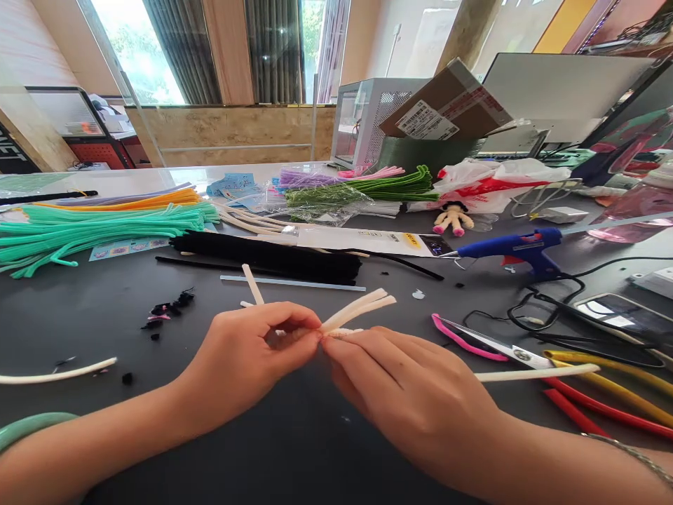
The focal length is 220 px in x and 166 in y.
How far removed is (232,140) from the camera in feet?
6.524

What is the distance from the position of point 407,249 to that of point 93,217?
58.1 centimetres

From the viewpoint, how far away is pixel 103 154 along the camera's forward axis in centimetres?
223.9

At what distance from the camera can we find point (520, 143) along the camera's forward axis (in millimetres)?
1014

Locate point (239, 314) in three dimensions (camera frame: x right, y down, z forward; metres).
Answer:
(-0.065, 0.056, 0.139)

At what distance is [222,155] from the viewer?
2025 mm

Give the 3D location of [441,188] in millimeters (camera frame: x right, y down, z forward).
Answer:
(223, -187, 541)

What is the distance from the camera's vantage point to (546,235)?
0.330 meters

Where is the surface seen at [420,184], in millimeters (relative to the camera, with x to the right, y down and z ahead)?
(174, -194, 520)

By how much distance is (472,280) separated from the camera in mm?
357

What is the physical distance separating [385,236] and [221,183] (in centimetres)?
49.5

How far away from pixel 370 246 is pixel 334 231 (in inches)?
2.98

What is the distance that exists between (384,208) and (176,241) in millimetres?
433

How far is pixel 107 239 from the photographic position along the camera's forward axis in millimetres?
322

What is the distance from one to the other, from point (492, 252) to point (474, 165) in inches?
12.54

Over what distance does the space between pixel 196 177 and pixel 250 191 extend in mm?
2394

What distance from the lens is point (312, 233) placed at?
399mm

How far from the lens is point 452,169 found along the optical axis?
0.553 m
